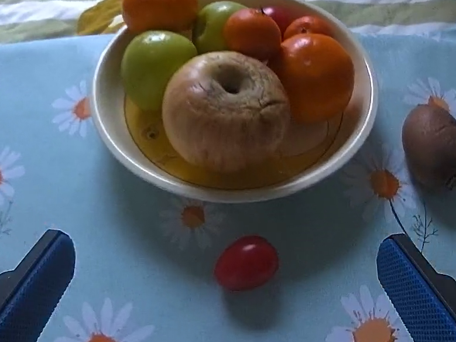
If the arm picks up the red cherry tomato near (x=246, y=262) and sets it down on the brown kiwi, is its sideways motion in the image leftward?
1) yes
2) no
Answer: 2
Sweeping the gripper from the image's left edge toward its right edge, which object does it meet first, the red cherry tomato near (x=246, y=262) or the brown kiwi?
1) the red cherry tomato
2) the brown kiwi
Answer: 1
After applying np.flipud to the image, which would appear higher, the red cherry tomato near (x=246, y=262) or the brown kiwi?
1) the brown kiwi
2) the red cherry tomato
Answer: 2
